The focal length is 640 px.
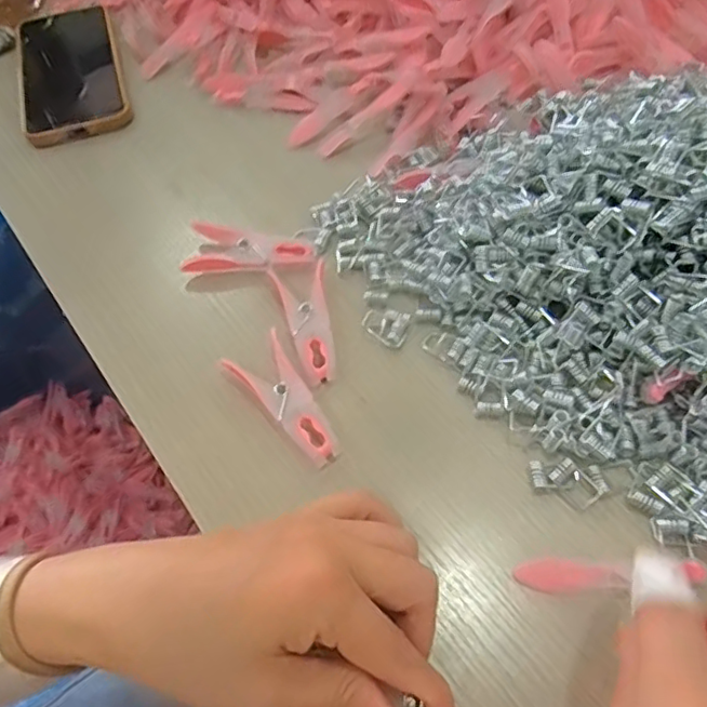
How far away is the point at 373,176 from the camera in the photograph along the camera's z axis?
0.415 meters

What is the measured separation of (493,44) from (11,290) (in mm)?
785

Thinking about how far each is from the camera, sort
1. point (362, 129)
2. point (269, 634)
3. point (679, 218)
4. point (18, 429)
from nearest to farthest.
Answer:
point (269, 634), point (679, 218), point (362, 129), point (18, 429)

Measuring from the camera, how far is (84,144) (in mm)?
458

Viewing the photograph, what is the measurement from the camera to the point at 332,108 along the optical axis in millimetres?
444

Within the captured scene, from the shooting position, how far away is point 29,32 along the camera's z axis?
1.789ft

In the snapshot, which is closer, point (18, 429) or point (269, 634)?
point (269, 634)

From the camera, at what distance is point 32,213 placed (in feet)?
1.532

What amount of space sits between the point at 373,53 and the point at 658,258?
0.869ft

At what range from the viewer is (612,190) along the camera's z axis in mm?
332

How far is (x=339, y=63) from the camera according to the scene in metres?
0.474

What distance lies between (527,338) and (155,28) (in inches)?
16.05

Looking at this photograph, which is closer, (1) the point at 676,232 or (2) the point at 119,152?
(1) the point at 676,232

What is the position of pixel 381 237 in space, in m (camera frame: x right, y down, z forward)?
(0.017, -0.071, 0.387)

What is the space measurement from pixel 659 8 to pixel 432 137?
0.631 ft

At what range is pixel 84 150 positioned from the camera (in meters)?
0.461

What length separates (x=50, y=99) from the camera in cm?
60.5

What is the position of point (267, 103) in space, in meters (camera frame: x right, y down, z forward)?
(-0.063, -0.184, 0.467)

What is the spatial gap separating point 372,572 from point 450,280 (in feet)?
0.537

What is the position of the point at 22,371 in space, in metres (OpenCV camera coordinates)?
(-0.534, 0.029, 1.024)

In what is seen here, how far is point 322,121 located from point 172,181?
126mm

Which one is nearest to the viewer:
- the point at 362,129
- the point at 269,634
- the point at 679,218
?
the point at 269,634

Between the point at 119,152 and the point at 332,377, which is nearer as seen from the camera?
the point at 332,377
